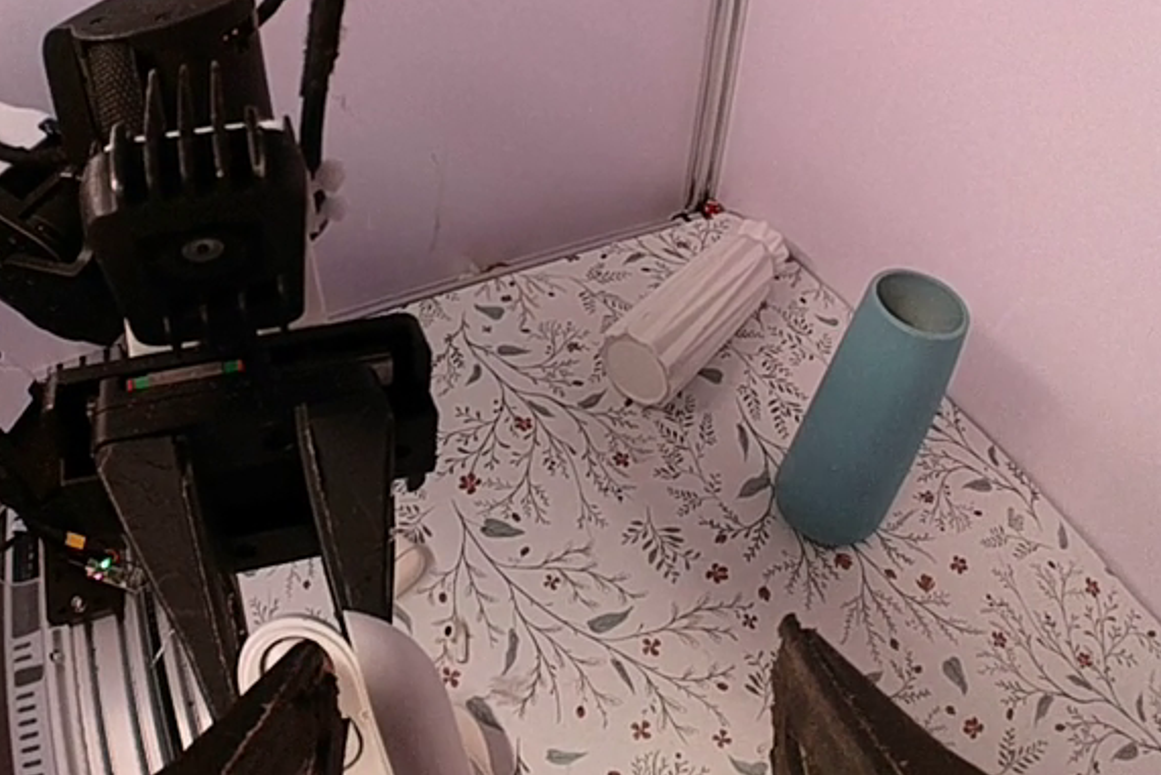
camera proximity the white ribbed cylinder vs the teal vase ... the teal vase
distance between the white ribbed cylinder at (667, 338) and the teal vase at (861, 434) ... 0.189 m
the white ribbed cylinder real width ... 0.078 m
